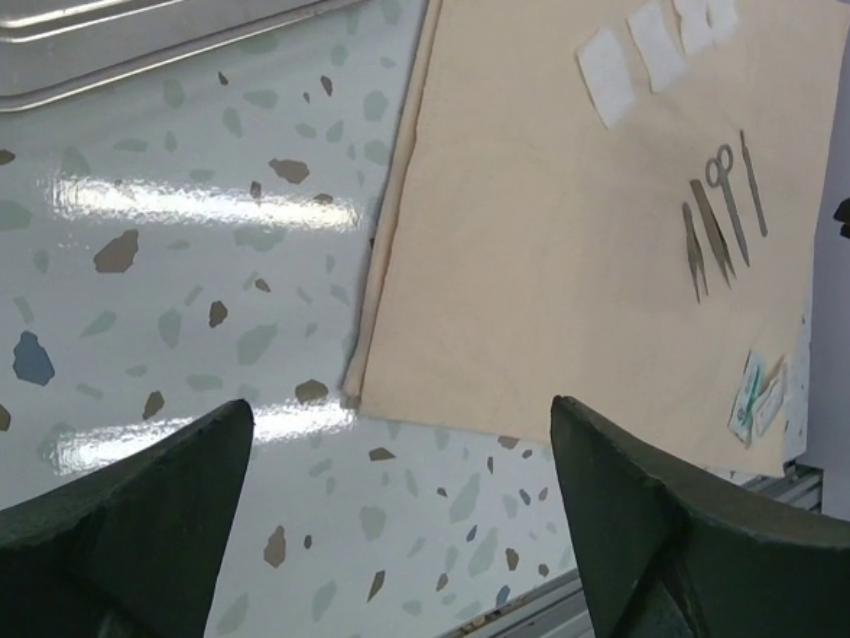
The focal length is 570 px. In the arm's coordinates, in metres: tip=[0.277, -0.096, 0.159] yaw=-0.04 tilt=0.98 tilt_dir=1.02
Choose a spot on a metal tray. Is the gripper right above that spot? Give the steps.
Metal tray: pixel (55, 29)
Going straight down, the gripper lands at: (224, 352)
Error right in the image ≈ -0.066 m
Error up in the image ≈ 0.130 m
Image right, in the arm's axes = (cos(yaw), sin(yaw)) = (cos(-0.04), sin(-0.04)) = (0.999, -0.040)
Image up, in the arm's axes = (-sin(yaw), cos(yaw)) = (0.040, 0.999)
Move = error right · image right + error up · image up = -0.066 · (0.999, -0.040) + 0.130 · (0.040, 0.999) = (-0.061, 0.133) m
New position = tip + move = (0.277, -0.096) + (-0.061, 0.133) = (0.216, 0.037) m
Length of the move = √((-0.061)² + 0.133²) = 0.146 m
Lined up (within 0.02 m)? 0.146 ≥ 0.02, so no
